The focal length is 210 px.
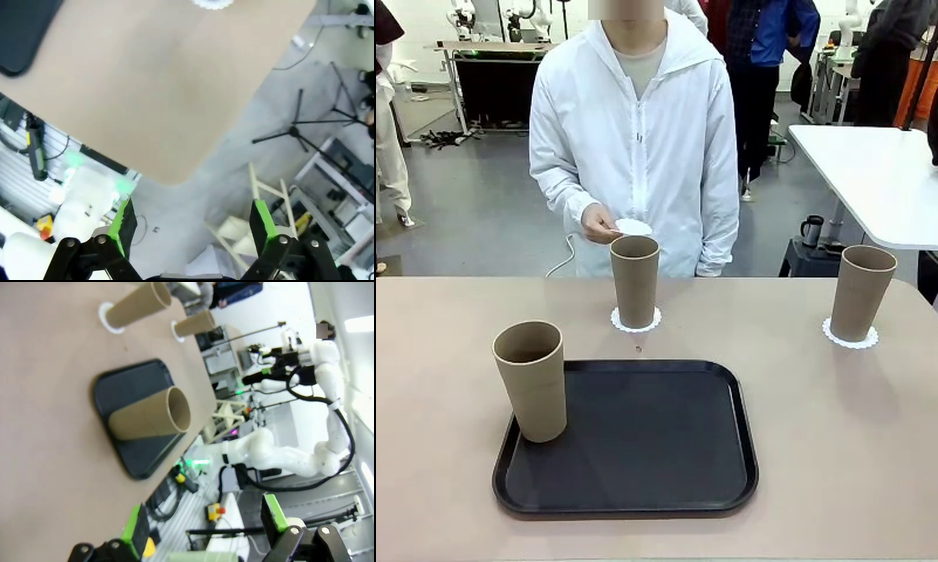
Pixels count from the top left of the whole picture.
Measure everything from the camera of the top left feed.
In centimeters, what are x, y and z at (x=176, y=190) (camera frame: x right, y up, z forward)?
(-8.9, -31.1, 153.2)

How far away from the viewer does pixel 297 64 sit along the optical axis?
4.034ft

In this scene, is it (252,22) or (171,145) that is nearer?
(252,22)

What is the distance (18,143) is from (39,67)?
359 mm

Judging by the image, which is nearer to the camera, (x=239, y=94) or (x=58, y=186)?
(x=239, y=94)

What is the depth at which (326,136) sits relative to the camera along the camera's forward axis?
1493 mm

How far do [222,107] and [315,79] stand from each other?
1.28 meters

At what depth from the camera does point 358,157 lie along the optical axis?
1.65 m

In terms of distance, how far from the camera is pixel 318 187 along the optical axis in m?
1.75

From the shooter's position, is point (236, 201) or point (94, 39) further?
point (236, 201)

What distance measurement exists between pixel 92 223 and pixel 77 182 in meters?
0.14

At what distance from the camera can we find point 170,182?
1.586 feet

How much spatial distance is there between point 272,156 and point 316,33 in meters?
0.98

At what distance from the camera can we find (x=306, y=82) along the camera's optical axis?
129.4cm

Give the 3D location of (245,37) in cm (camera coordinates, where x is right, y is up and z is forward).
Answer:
(11.0, 21.4, 36.1)

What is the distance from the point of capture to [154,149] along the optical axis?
44.3 centimetres

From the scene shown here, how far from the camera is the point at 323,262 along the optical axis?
0.07 meters

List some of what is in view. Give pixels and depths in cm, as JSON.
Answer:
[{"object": "stand", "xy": [294, 131], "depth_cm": 137.2}]
